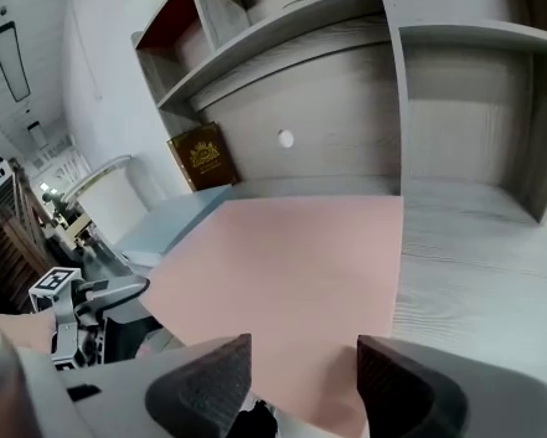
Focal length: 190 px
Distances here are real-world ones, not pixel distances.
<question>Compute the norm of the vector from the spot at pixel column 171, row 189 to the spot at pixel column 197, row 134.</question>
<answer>approx 72.2 centimeters</answer>
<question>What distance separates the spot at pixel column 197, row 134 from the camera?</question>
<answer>The spot at pixel column 197, row 134 sits about 56.6 centimeters away.</answer>
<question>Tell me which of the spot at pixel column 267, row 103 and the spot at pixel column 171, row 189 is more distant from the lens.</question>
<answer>Farther: the spot at pixel column 171, row 189</answer>
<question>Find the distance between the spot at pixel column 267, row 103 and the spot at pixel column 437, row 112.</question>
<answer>I'd say 39.0 centimeters.</answer>
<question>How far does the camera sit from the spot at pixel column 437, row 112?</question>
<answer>I'd estimate 25.2 centimeters.</answer>
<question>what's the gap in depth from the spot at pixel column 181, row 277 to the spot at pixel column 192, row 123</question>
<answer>Something like 43.6 centimeters.</answer>
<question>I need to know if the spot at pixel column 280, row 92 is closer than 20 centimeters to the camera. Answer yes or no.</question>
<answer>No</answer>
